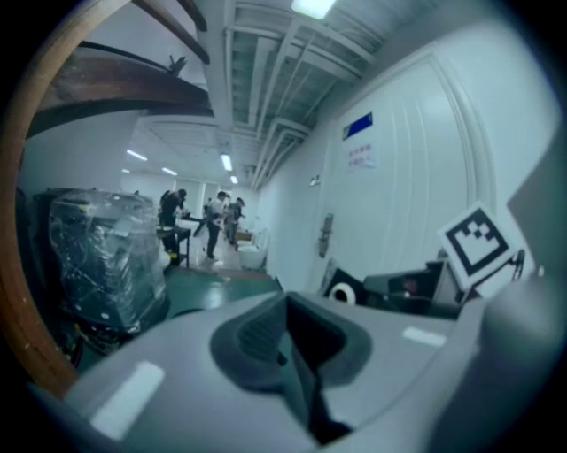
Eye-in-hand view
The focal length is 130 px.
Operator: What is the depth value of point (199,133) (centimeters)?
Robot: ~206.2 cm.
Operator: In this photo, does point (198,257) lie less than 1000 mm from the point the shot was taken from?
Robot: No.
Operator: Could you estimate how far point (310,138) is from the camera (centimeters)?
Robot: ~149.8 cm.
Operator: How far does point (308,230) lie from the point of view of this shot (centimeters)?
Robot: ~129.5 cm.
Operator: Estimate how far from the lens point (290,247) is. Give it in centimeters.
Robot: ~170.2 cm.
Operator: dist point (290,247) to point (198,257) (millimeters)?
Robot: ~2498 mm.
